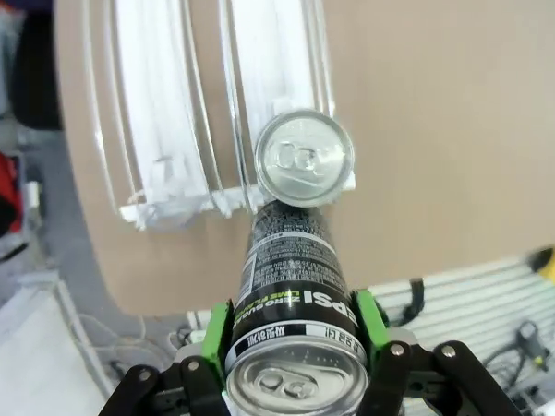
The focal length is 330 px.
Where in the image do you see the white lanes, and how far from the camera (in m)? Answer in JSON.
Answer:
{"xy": [169, 92], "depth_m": 0.302}

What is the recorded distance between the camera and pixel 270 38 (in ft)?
0.953

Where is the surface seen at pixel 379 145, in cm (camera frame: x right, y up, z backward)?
(10.5, 6.5, -33.0)

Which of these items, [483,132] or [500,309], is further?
[500,309]

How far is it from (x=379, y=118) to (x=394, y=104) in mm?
23

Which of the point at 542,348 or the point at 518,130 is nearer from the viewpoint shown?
the point at 518,130

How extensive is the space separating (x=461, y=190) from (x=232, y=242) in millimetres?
268

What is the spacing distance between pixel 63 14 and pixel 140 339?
150.0 centimetres

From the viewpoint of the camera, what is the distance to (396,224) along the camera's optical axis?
0.356 metres

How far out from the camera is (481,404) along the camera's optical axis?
71 millimetres

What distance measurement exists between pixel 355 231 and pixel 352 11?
23.2 centimetres

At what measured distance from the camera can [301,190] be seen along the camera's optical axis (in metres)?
0.184

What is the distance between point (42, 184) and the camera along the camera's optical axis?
1.229 meters

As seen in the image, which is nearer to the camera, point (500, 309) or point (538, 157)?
point (538, 157)

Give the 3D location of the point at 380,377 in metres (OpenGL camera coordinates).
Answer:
(0.031, -0.051, -0.089)

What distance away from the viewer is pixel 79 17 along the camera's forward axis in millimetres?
274

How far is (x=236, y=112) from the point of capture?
1.028 feet

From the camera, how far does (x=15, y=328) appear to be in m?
1.027
